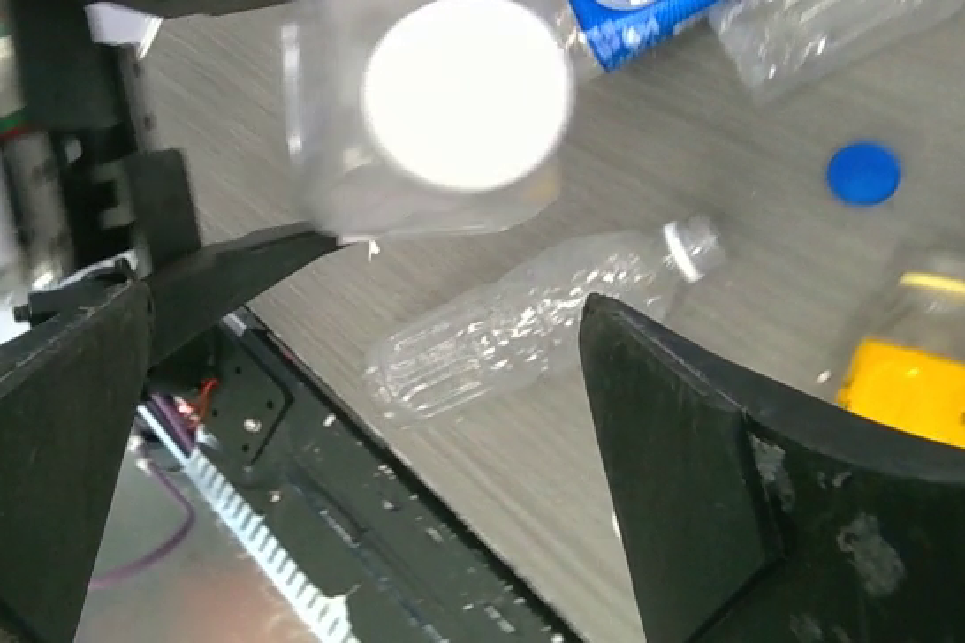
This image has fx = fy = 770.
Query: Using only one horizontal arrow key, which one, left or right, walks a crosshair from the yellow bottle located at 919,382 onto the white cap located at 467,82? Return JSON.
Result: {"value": "left"}
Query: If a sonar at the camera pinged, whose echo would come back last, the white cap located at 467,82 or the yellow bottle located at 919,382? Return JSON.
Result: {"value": "the yellow bottle"}
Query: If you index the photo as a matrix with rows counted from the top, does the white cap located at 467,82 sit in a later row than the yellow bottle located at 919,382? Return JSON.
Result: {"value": "no"}
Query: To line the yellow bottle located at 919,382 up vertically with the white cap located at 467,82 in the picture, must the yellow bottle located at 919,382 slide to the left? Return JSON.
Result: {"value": "yes"}
